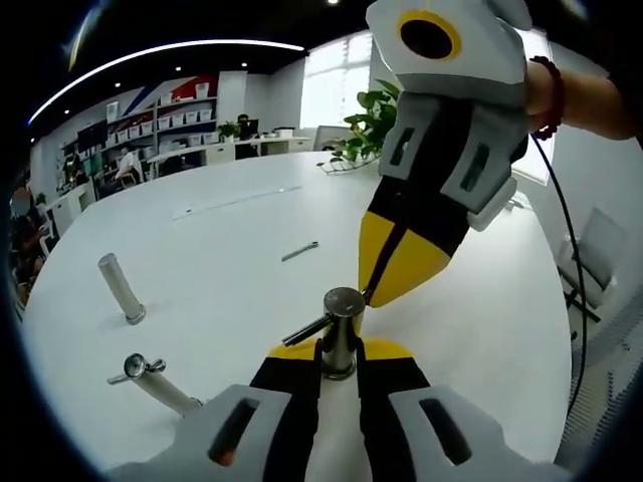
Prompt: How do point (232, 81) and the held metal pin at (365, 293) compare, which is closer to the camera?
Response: The held metal pin at (365, 293)

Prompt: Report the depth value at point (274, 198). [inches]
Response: 15.8 in

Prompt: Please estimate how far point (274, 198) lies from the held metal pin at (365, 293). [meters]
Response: 0.343 m

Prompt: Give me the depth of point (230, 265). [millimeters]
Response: 211 mm

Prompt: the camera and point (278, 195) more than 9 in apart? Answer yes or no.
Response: Yes

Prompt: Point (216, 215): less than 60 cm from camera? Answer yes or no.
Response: Yes

